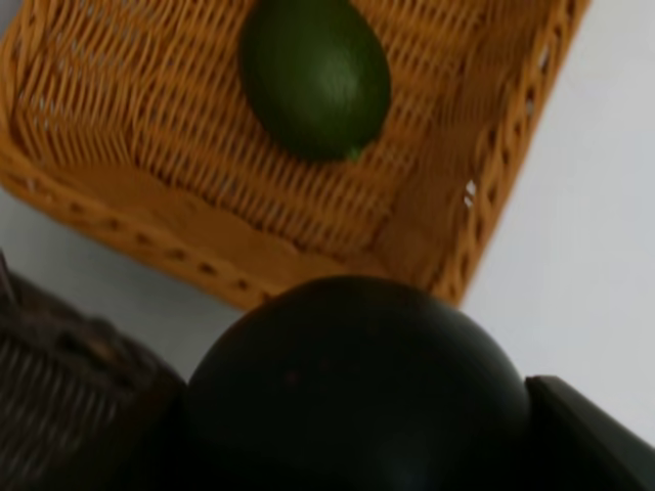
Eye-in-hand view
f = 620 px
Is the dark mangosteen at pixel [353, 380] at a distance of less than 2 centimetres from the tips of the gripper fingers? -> Nope.
